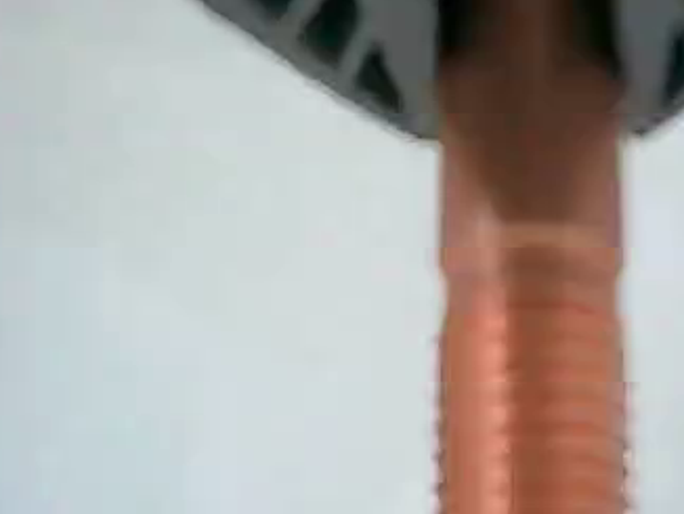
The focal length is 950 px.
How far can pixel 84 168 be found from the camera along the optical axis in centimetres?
16.4

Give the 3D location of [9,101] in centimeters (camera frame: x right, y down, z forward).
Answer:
(-5.6, -2.6, 15.9)

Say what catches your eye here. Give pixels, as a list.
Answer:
- held bolt [533,504]

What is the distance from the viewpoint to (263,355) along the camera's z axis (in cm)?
17.8

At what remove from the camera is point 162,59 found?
160 mm

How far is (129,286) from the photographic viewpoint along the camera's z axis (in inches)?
6.72

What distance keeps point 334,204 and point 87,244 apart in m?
0.045

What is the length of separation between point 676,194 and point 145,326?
0.099 metres

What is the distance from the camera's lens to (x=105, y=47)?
15.8 cm

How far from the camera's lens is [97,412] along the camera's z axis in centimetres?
17.7

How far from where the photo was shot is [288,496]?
0.188m

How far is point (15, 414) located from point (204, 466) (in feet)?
0.124

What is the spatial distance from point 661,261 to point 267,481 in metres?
0.085

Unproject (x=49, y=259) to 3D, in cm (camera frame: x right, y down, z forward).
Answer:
(-5.2, 0.0, 16.7)

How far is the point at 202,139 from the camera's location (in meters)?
0.165
